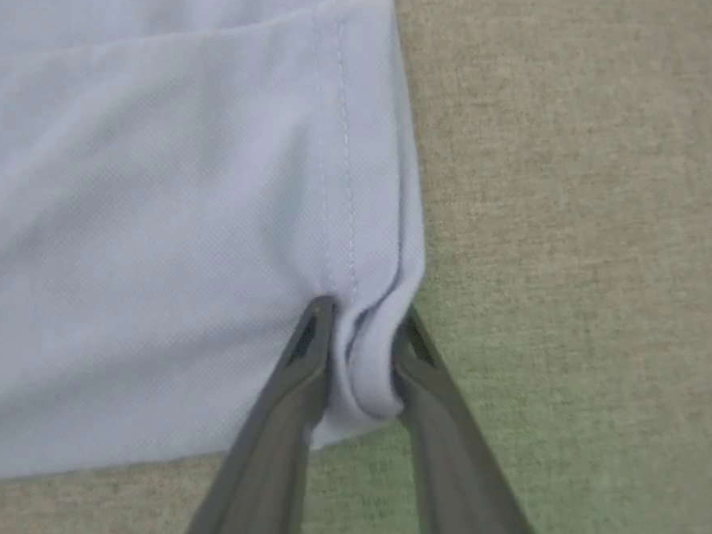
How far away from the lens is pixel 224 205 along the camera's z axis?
0.309ft

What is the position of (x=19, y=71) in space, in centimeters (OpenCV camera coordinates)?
(-8.4, -4.9, 9.5)

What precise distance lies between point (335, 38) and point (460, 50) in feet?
0.118

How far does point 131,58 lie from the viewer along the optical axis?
95 millimetres

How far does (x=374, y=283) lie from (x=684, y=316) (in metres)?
0.084

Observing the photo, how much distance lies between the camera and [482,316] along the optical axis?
0.329 feet

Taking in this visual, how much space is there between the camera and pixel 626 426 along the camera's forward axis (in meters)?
0.100

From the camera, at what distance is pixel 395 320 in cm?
8.5

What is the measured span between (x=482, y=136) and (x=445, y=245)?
3.2 cm

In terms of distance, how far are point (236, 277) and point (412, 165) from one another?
5.0 centimetres

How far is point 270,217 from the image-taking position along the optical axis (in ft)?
0.309

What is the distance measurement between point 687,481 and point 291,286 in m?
0.114

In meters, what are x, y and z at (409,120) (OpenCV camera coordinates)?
(0.013, -0.037, 0.098)

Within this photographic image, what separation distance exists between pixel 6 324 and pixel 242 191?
0.063 meters

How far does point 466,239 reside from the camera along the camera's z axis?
102mm

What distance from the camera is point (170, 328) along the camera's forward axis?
0.299 ft

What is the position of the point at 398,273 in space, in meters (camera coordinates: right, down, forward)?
(0.010, 0.002, 0.093)

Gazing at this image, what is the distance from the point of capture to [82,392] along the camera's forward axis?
9.1 cm
